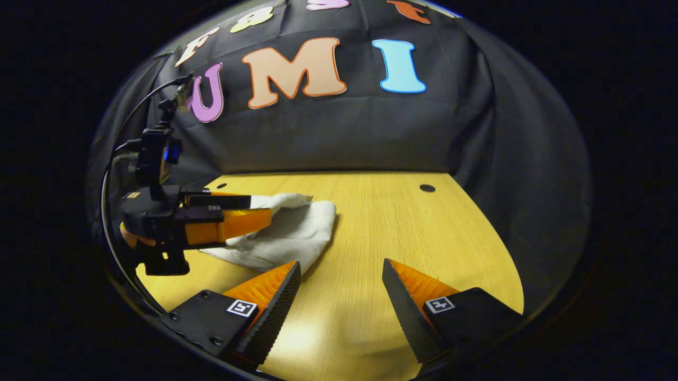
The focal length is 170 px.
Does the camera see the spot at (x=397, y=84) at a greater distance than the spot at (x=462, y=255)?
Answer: Yes
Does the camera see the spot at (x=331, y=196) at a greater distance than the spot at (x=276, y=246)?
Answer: Yes
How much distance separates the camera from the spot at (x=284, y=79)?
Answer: About 43.6 centimeters
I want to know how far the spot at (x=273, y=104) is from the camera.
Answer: About 49.7 centimeters
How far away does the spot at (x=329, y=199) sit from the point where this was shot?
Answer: About 49.6 centimeters
